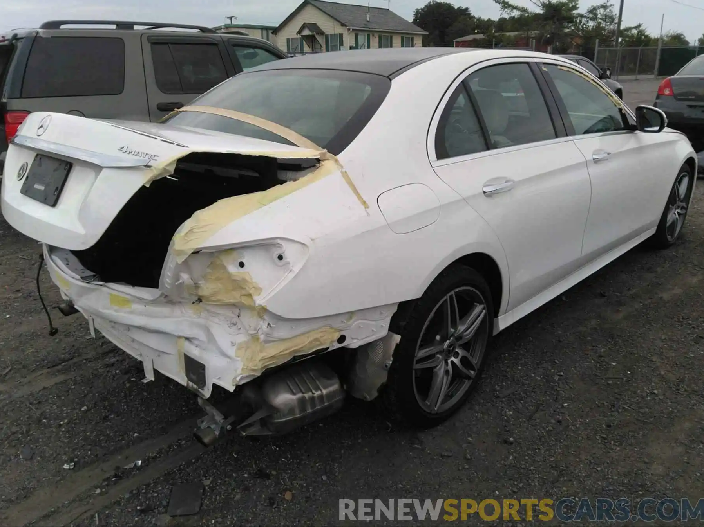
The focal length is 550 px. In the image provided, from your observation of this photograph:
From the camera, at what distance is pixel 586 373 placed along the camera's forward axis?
325 cm

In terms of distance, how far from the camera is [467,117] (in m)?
2.80

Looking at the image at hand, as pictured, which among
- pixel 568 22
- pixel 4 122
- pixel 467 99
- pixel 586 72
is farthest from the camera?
pixel 568 22

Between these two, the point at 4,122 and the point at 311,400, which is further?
the point at 4,122

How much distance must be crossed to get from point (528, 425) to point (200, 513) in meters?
1.62

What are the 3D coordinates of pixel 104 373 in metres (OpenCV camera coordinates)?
(-1.45, 0.65, 3.23)

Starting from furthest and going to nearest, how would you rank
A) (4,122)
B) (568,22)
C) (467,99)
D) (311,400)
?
(568,22), (4,122), (467,99), (311,400)

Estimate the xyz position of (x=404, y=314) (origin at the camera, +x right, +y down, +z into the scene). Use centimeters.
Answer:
(22, 22, 237)

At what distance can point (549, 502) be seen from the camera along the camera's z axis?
7.65 feet

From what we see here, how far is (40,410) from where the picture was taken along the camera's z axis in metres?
2.91

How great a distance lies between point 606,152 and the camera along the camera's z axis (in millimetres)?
3665

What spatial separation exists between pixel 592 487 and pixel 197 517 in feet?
5.50

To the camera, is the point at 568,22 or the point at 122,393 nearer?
the point at 122,393

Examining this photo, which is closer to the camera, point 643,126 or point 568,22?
point 643,126

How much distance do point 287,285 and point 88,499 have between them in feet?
4.49

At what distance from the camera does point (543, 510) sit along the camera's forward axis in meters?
2.30

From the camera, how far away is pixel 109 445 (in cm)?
266

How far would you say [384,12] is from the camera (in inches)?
2046

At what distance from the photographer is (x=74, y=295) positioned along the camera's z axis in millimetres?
2440

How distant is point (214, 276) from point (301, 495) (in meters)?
1.08

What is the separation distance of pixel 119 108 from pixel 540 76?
4377mm

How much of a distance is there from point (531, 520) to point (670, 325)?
2.21 meters

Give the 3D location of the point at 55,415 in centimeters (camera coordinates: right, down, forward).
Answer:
(-154, 79, 287)
